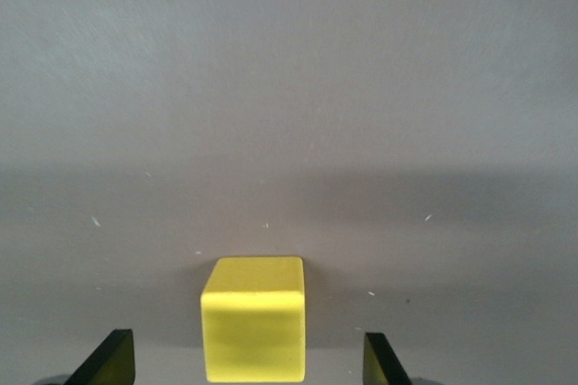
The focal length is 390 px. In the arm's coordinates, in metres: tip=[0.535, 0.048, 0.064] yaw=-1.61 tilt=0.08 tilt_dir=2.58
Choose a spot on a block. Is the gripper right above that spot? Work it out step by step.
Block: pixel (254, 294)
Going straight down, the gripper lands at: (257, 315)
Gap right in the picture ≈ -0.001 m
Gap up in the picture ≈ 0.009 m
Picture right, in the arm's axes = (cos(yaw), sin(yaw)) = (cos(-1.61), sin(-1.61)) = (-0.039, -0.999)
Picture up, in the arm's axes = (-sin(yaw), cos(yaw)) = (0.999, -0.039)
Move = gap right * picture right + gap up * picture up = -0.001 * (-0.039, -0.999) + 0.009 * (0.999, -0.039) = (0.009, 0.001) m
New position = tip + move = (0.535, 0.048) + (0.009, 0.001) = (0.544, 0.049) m
Distance to move = sqrt(0.009^2 + 0.001^2) = 0.009 m
Lined up (within 0.02 m)? 0.009 < 0.02, so yes
